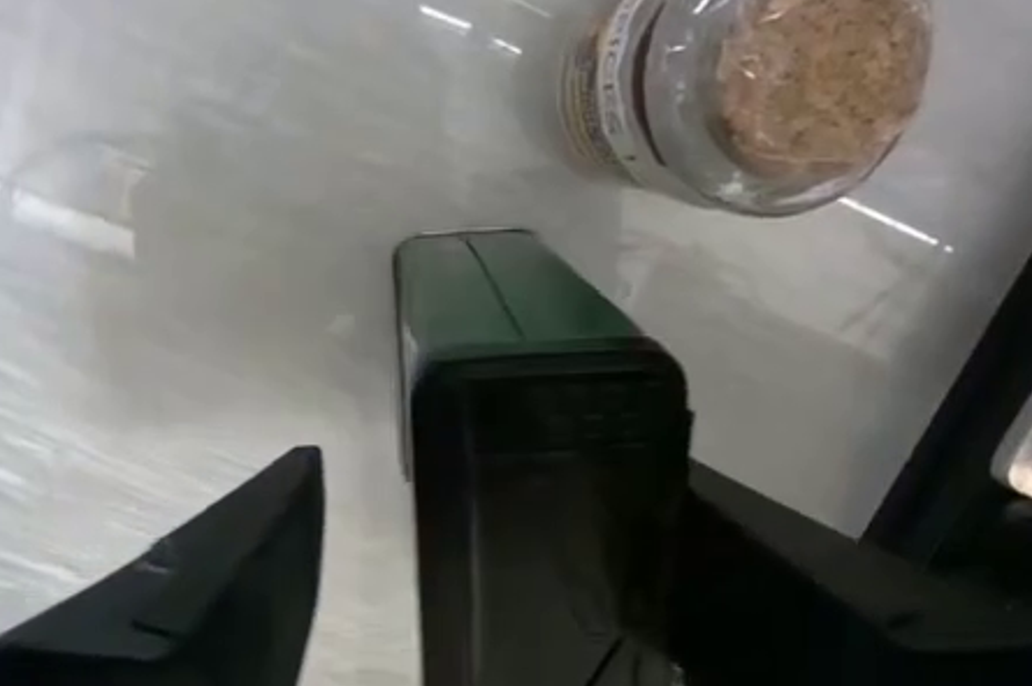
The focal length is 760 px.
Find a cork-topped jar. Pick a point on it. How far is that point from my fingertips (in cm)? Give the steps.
Where the fingertips would meet: pixel (499, 487), depth: about 10.9 cm
Cork-topped jar: pixel (761, 63), depth: about 10.0 cm
Ahead = object depth - fingertip depth = 10.0 - 10.9 = -0.9 cm
Right of the fingertips: about 3.4 cm
Down from the fingertips: about -5.8 cm
Total distance = sqrt(ahead^2 + right^2 + down^2) = sqrt((-0.9)^2 + 3.4^2 + (-5.8)^2) = 6.8 cm
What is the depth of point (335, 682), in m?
0.20
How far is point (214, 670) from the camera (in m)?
0.06
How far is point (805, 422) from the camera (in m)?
0.19
